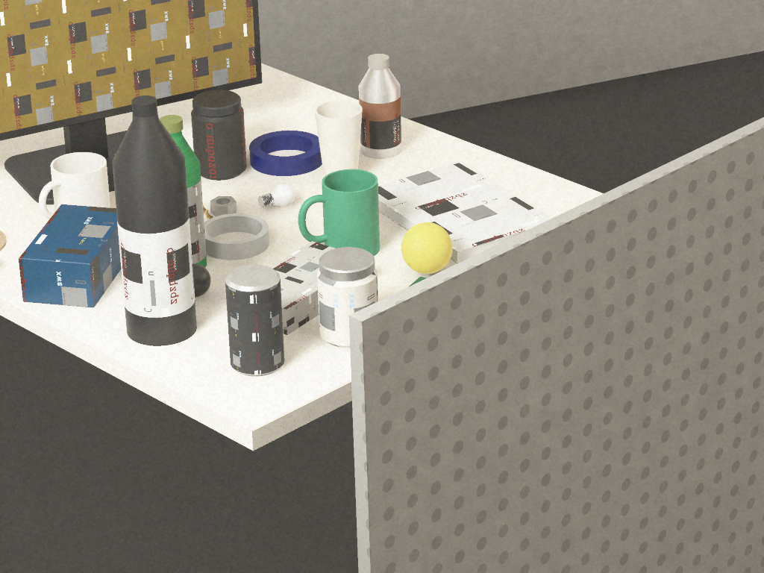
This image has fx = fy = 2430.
The distance from the book at (458, 208) to the box at (71, 257) is 54cm.
The distance from the camera to the book at (458, 208) is 329cm.
distance from the bulb at (277, 197) to the can at (254, 320) is roughly 47cm
